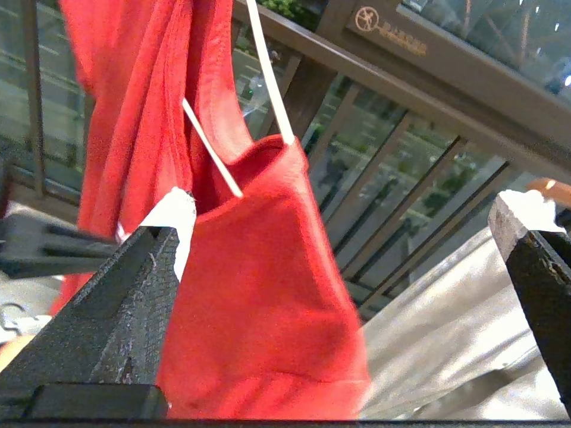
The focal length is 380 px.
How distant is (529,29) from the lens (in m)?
0.636

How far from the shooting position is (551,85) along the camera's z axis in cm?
69.2

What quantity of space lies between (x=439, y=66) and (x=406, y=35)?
87mm

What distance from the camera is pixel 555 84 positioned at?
27.14 inches

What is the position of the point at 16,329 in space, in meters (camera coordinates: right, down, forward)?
(-0.603, 0.260, 0.903)

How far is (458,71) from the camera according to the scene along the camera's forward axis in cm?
69.2

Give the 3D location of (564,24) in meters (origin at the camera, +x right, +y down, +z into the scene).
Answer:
(0.481, -0.327, 0.621)

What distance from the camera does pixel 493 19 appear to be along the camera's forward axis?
0.638 m

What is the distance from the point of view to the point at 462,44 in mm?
668

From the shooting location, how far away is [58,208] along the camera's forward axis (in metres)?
1.144

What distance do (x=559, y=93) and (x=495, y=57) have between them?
0.153 metres

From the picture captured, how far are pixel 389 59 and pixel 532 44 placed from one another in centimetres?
25.4

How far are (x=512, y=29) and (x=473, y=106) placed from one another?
0.475ft

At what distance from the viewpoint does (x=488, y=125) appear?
29.19 inches

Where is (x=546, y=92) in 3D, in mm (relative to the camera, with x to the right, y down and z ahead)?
(499, -233, 693)

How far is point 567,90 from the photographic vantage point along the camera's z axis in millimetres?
694

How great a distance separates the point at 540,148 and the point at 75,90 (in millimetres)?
1025

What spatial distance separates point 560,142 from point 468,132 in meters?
0.197
